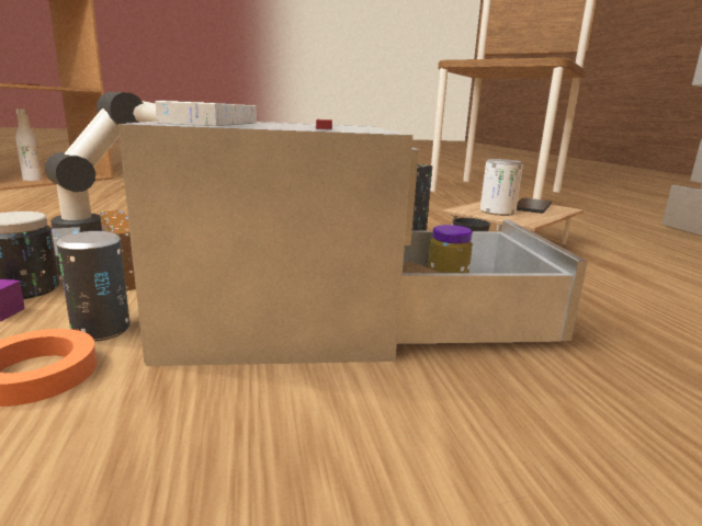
- From the viewpoint of this shot, is the can at 501,186 under 2 m away?
[A] No [B] Yes
- [B]
- What's the camera depth reading for the box at 204,113?
[A] 0.703 m [B] 0.479 m
- [B]
- How far from the camera would you say the jar at 450,249 is?
[A] 0.667 m [B] 0.124 m [C] 0.381 m [D] 0.218 m
- [A]
- What is the distance between the camera and the spot at pixel 6,513?
[A] 1.550 m [B] 3.390 m [C] 0.709 m [D] 0.324 m
- [D]
- Of the spot at pixel 587,424 and the spot at pixel 698,356, which sits deeper in the scene?
[A] the spot at pixel 587,424 [B] the spot at pixel 698,356
- [B]
- How far is the jar at 450,249 from the can at 501,186?
[A] 1.651 m [B] 0.358 m [C] 0.769 m [D] 0.167 m
- [B]
